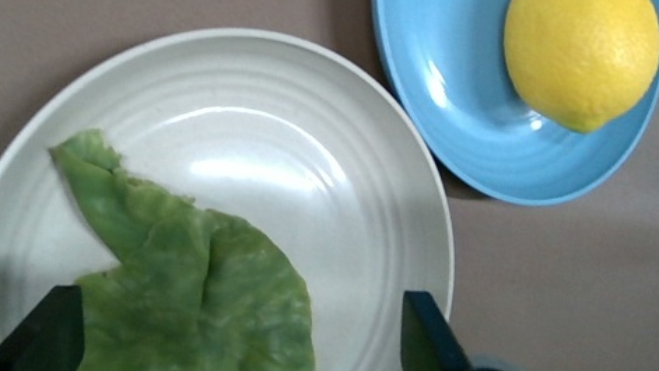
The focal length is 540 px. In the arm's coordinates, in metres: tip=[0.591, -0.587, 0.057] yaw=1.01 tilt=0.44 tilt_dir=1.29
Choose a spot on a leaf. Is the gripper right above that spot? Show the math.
Leaf: at (190, 308)
Going straight down, the gripper lands at: (204, 282)
Error right in the picture ≈ -0.005 m
Error up in the picture ≈ -0.009 m
Picture right, in the arm's axes = (cos(yaw), sin(yaw)) = (cos(1.01), sin(1.01)) = (0.532, 0.847)
Picture up, in the arm's axes = (-sin(yaw), cos(yaw)) = (-0.847, 0.532)
Move = error right × picture right + error up × picture up = -0.005 × (0.532, 0.847) + (-0.009) × (-0.847, 0.532) = (0.005, -0.009) m
New position = tip + move = (0.591, -0.587) + (0.005, -0.009) = (0.596, -0.596) m
Distance to move = √(0.005² + (-0.009)²) = 0.010 m
Lined up (within 0.02 m)? 0.010 < 0.02, so yes
